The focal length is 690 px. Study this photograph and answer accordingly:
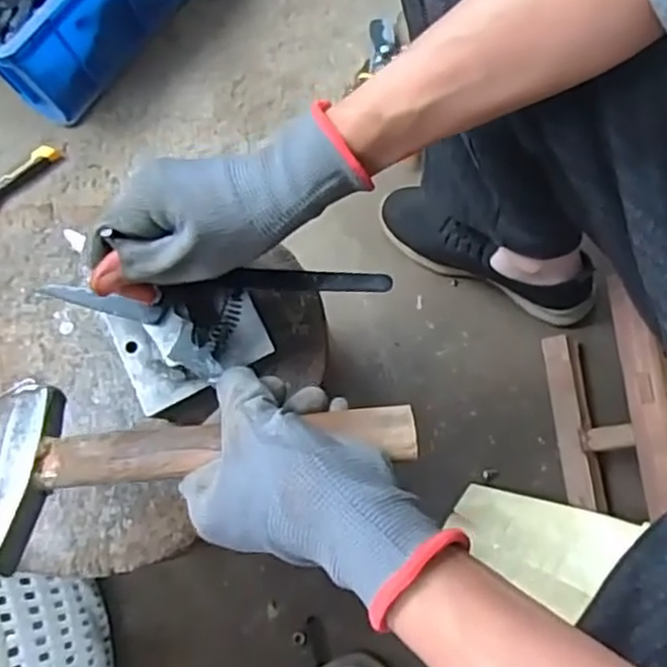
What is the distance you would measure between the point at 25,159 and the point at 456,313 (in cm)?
53.0

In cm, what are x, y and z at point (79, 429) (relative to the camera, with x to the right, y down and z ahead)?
(-15.2, 5.5, 44.0)

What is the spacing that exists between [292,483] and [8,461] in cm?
15.9

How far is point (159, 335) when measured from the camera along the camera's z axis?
1.258 ft

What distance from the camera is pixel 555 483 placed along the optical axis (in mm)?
693

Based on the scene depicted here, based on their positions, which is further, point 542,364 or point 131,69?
point 131,69

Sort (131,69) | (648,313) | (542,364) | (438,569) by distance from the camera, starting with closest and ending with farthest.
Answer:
(438,569) < (648,313) < (542,364) < (131,69)

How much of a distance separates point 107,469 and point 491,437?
45.4 centimetres

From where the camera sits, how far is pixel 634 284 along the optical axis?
0.44 meters

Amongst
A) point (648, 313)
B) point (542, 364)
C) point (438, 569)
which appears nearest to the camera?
point (438, 569)

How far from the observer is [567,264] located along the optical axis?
2.072 ft

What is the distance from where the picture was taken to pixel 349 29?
0.81 metres

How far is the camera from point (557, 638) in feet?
0.91

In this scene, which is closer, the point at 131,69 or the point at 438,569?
the point at 438,569

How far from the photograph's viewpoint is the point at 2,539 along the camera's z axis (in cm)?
34.7

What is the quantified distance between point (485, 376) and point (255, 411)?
447 mm

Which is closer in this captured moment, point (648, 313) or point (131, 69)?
point (648, 313)

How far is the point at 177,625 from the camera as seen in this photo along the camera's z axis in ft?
2.28

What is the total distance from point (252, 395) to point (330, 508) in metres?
0.07

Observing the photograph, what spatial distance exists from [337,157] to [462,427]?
0.45m

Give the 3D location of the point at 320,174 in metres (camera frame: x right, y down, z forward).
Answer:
(-0.006, -0.080, 0.336)

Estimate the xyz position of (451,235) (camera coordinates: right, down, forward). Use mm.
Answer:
(121, -102, 682)

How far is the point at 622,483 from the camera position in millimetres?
677
